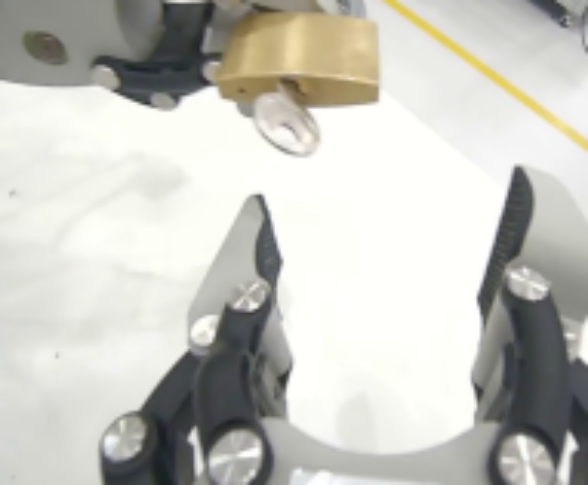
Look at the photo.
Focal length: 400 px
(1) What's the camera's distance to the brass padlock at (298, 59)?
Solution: 5.5 inches
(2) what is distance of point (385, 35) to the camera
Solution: 72.6 inches
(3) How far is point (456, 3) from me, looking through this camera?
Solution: 85.4 inches
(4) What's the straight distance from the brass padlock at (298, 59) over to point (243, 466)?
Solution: 5.0 inches
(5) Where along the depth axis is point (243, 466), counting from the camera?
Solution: 2.7 inches
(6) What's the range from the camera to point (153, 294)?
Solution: 11.4 inches
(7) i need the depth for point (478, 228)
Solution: 13.9 inches
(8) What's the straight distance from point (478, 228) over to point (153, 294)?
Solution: 11.1 inches
